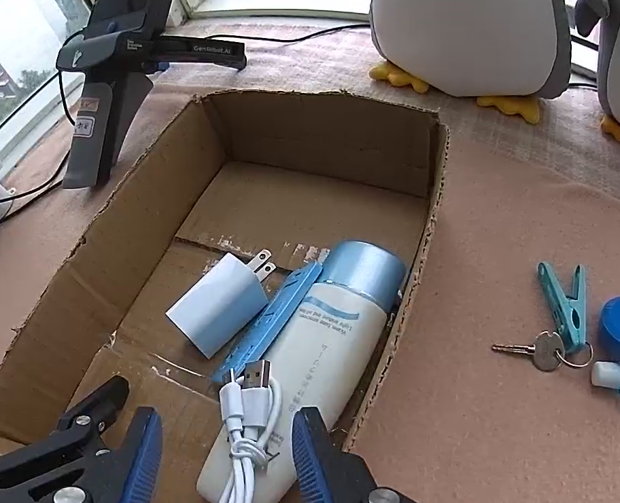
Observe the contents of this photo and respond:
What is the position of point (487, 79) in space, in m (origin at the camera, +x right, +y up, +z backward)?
(0.147, 0.140, -0.297)

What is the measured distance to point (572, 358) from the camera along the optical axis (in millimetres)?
191

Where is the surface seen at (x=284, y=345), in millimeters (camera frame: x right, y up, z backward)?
(-11, -42, -186)

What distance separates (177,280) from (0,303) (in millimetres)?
169

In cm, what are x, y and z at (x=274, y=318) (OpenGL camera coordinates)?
(-1.6, -3.1, -19.3)

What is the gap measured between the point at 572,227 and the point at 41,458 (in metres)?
0.32

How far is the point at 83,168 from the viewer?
30.4cm

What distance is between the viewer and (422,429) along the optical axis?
0.18m

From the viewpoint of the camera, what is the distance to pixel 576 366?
18.2cm

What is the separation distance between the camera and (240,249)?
0.829 feet

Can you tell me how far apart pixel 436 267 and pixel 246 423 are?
141 millimetres

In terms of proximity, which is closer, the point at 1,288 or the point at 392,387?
the point at 392,387

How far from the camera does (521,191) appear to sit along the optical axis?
260mm

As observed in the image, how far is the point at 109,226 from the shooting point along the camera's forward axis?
0.22 meters

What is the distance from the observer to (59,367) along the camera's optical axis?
19.8 centimetres

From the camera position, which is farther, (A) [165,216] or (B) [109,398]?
(A) [165,216]

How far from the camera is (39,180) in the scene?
35.8 cm

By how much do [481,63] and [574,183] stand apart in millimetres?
113

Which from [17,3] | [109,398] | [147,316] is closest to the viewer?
[109,398]

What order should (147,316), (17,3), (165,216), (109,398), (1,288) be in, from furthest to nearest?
(17,3), (1,288), (165,216), (147,316), (109,398)

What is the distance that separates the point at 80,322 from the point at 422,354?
0.619 ft

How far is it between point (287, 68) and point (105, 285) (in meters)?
0.28
